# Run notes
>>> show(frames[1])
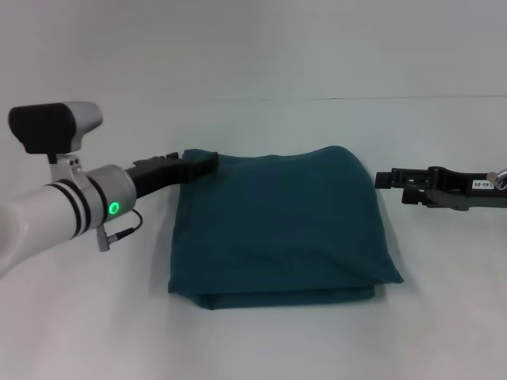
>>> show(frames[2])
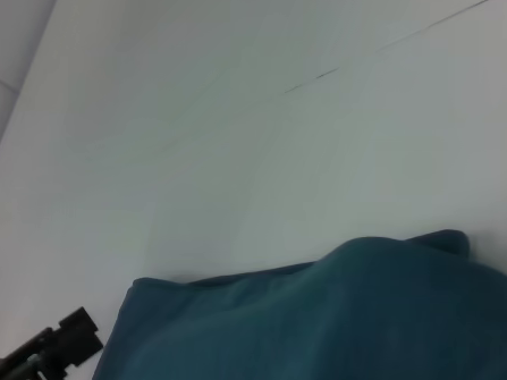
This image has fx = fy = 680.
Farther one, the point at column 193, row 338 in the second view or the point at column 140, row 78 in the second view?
The point at column 140, row 78 in the second view

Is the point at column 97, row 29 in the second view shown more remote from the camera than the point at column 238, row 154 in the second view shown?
Yes

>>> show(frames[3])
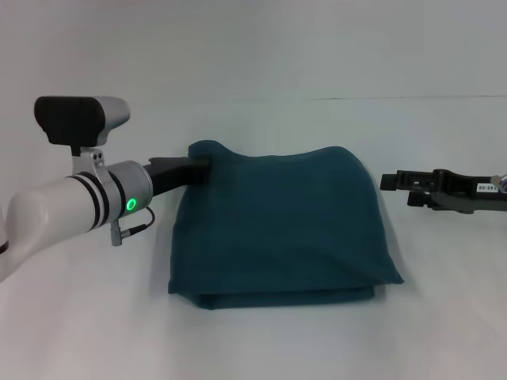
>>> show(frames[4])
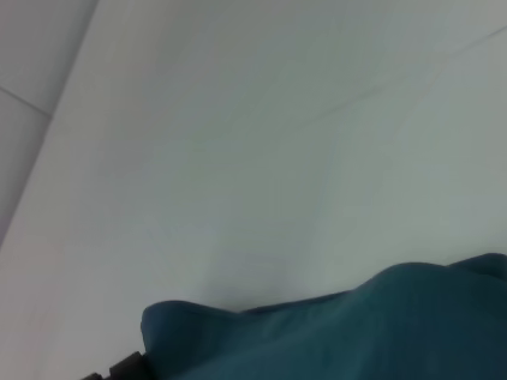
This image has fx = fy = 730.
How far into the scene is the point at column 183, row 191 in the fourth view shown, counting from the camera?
576 mm

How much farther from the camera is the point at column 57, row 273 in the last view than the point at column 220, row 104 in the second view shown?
184 mm

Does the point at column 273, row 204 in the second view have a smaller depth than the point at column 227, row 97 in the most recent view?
Yes

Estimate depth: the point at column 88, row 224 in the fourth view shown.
703 mm

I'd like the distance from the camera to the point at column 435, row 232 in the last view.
342 mm

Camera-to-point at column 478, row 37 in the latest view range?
384 mm

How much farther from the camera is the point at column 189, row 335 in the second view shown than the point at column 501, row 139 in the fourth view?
64 mm

